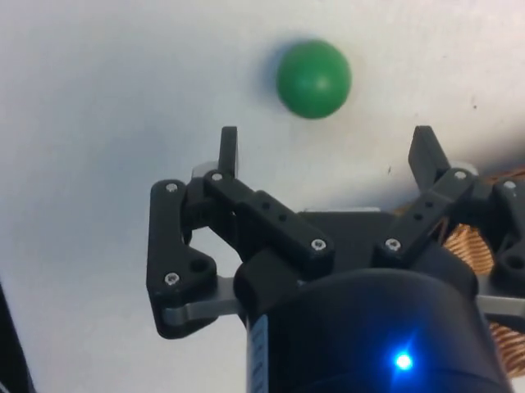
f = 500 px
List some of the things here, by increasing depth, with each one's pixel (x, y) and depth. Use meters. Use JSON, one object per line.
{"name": "green ball", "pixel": [314, 79], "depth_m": 0.267}
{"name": "brown wicker basket", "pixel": [466, 241], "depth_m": 0.386}

